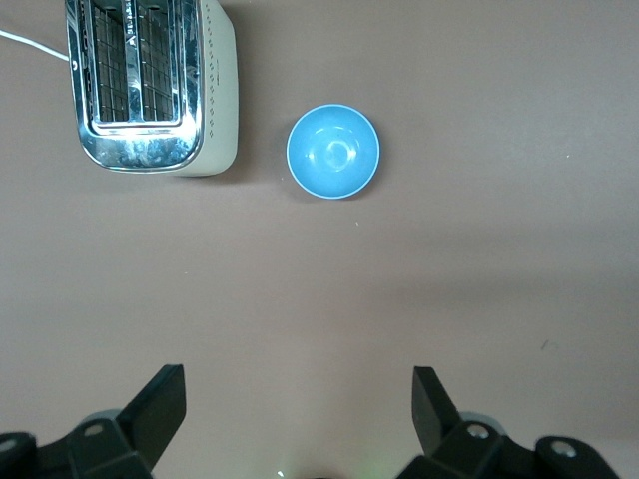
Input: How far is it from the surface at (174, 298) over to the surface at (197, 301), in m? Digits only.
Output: 0.040
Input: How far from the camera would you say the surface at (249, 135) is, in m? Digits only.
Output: 0.619
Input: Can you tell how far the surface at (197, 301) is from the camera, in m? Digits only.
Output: 0.659
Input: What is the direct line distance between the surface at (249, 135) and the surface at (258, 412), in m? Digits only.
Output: 0.477
